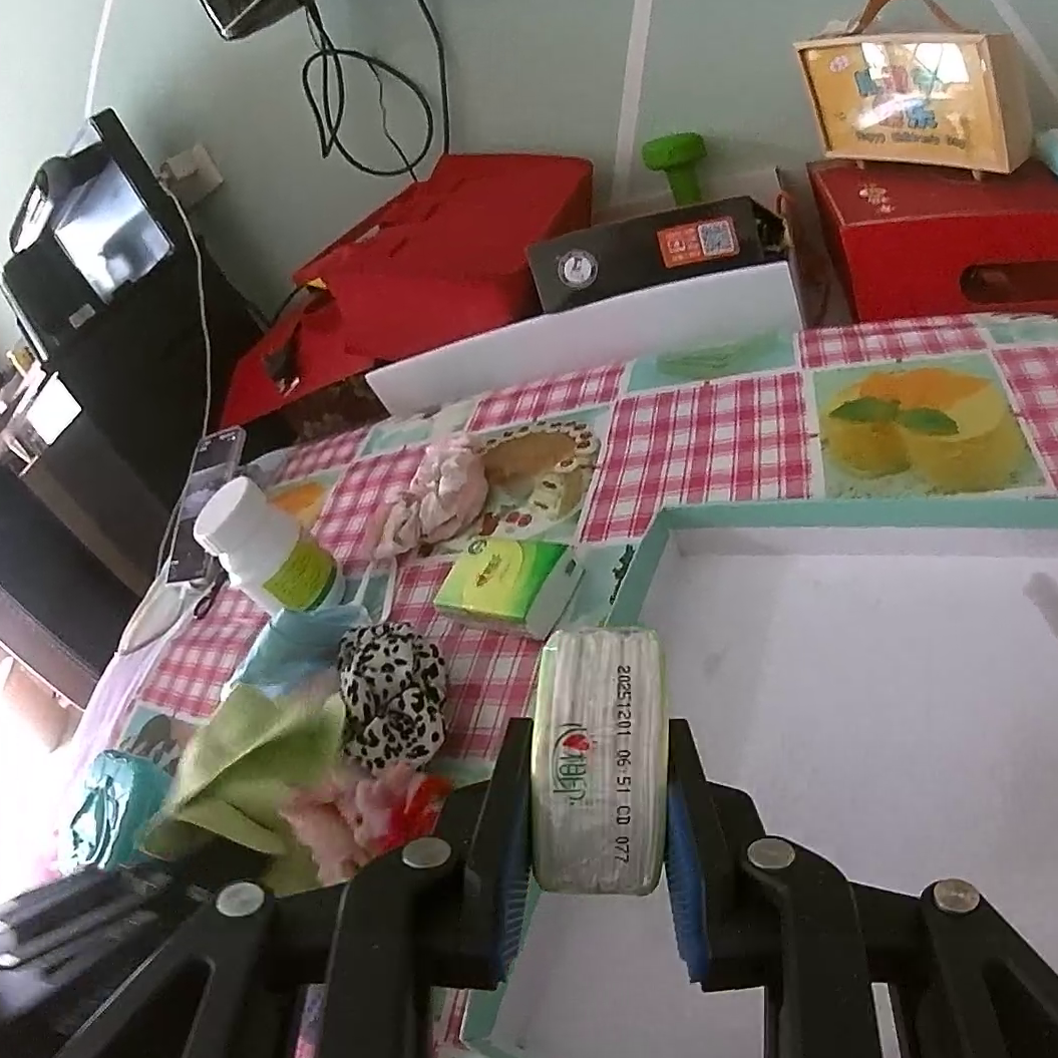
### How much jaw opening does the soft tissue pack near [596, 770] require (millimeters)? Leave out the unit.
23

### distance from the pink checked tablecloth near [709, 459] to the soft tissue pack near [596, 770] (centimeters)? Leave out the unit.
25.8

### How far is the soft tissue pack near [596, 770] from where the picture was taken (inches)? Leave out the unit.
3.9

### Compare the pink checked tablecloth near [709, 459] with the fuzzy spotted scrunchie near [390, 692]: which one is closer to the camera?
fuzzy spotted scrunchie

